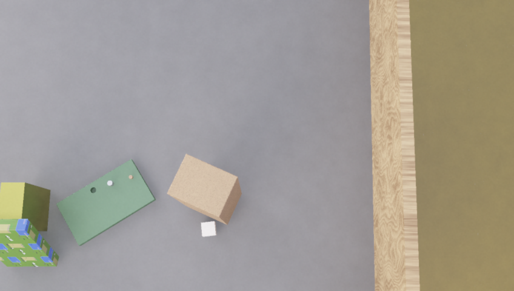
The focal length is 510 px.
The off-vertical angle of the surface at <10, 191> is 90°.
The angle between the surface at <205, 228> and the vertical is 90°.
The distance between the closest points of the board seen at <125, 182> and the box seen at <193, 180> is 6 cm.
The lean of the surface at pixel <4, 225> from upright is 67°.
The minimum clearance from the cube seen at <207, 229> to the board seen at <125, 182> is 10 cm.
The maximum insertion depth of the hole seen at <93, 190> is 1 cm.
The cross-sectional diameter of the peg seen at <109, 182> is 1 cm.
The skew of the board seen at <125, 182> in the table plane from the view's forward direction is 57°.
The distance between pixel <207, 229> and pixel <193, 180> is 22 cm.
